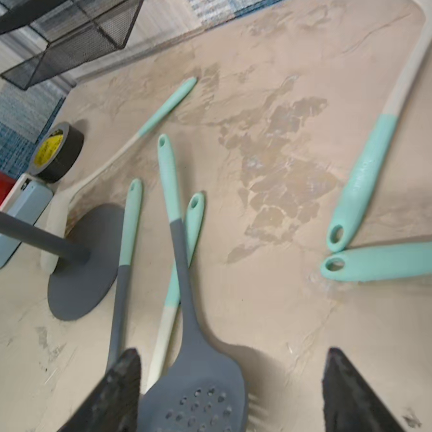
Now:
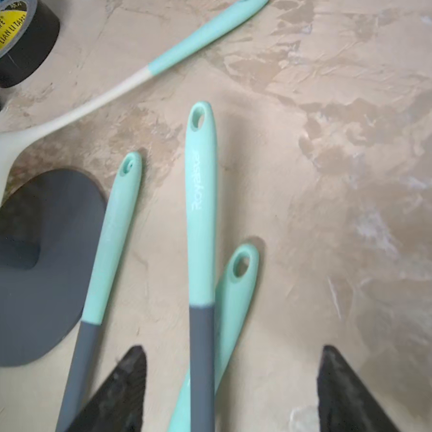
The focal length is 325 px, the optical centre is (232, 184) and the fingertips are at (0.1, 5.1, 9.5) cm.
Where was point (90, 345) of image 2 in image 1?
[126, 276]
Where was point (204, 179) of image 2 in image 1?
[169, 166]
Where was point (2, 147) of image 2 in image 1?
[62, 197]
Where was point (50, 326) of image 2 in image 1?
[101, 286]
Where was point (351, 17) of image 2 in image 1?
[236, 74]
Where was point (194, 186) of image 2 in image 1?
[164, 169]
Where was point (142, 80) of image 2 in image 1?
[134, 141]
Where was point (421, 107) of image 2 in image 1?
[269, 102]
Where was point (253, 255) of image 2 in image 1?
[199, 195]
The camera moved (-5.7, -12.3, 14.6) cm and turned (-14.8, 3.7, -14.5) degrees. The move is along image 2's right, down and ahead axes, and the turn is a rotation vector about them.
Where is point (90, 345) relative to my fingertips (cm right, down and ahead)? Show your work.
Same point in image 1: (126, 276)
Lens distortion: small
Corrected for the turn = (126, 276) rotated by (14.8, -3.7, 14.5) degrees = (96, 160)
Parallax in y = 160 - 345 = -185 px
Pixels from centre = 160 - 184 = -24 px
Depth = (focal length × move down - pixels from centre × move ahead) / parallax = (325 × (-12.3) - (-24) × 14.6) / (-185) = (-3997.5 - (-350.4)) / (-185) = -3647.1 / (-185) = 19.7 cm
Right of the camera ≈ -8.6 cm
Down from the camera ≈ 9.1 cm
From the fingertips = (right, down, depth) - fingertips = (-8.6, 9.1, 19.7) - (0.1, 5.1, 9.5) = (-8.7, 4.0, 10.2) cm
If I closed now, would that point be between the fingertips? no
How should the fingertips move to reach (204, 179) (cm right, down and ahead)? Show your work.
Same point in image 1: (169, 166)
Lens distortion: small
Corrected for the turn = (169, 166) rotated by (14.8, -3.7, 14.5) degrees = (161, 59)
Parallax in y = 59 - 179 = -120 px
Pixels from centre = 59 - 184 = -125 px
Depth = (focal length × move down - pixels from centre × move ahead) / parallax = (325 × (-12.3) - (-125) × 14.6) / (-120) = (-3997.5 - (-1825)) / (-120) = -2172.5 / (-120) = 18.1 cm
Right of the camera = (x - centre x) × depth / focal length = (204 - 232) × 18.1 / 325 = -1.6 cm
Down from the camera = (y - centre y) × depth / focal length = (179 - 184) × 18.1 / 325 = -0.3 cm
From the fingertips = (right, down, depth) - fingertips = (-1.6, -0.3, 18.1) - (0.1, 5.1, 9.5) = (-1.7, -5.4, 8.6) cm
If I closed now, would that point be between the fingertips? no
